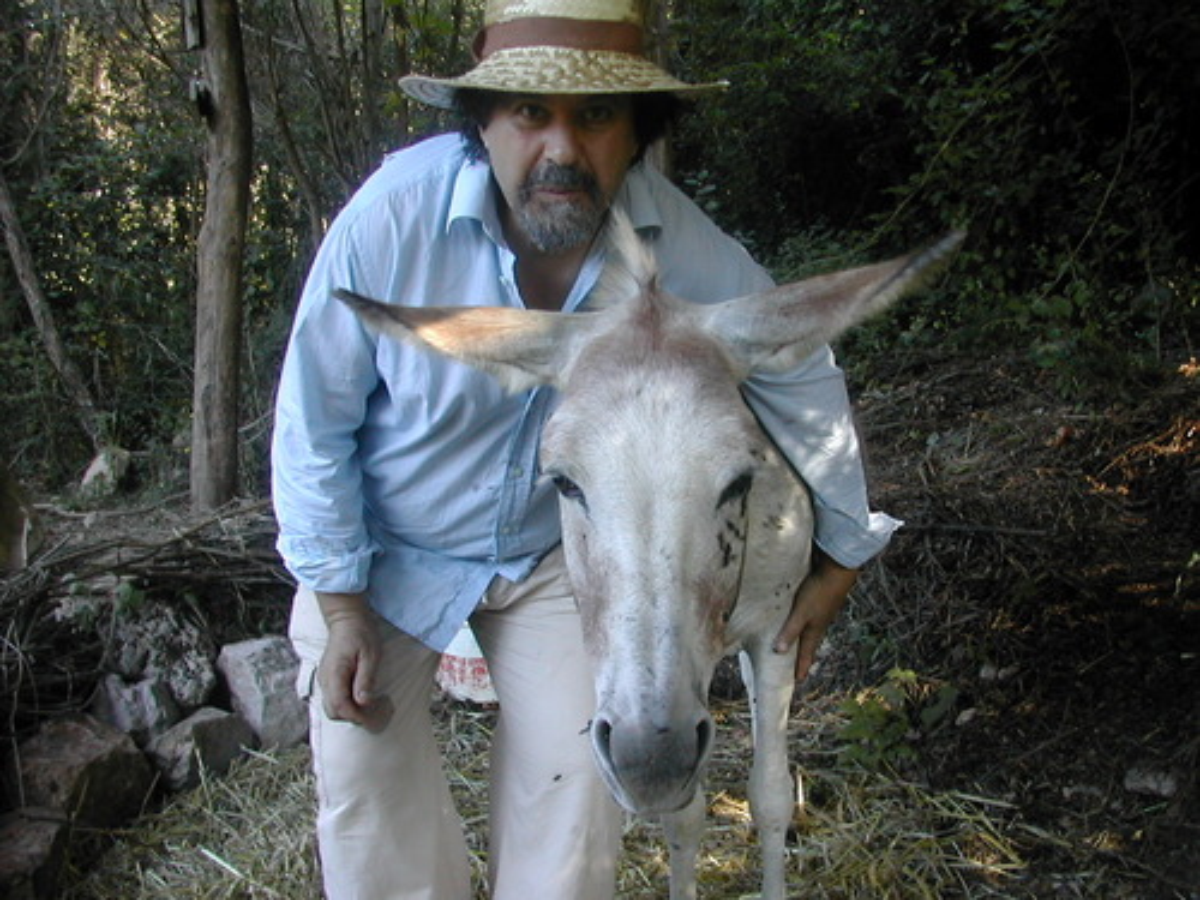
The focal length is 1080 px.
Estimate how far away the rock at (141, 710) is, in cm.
440.2
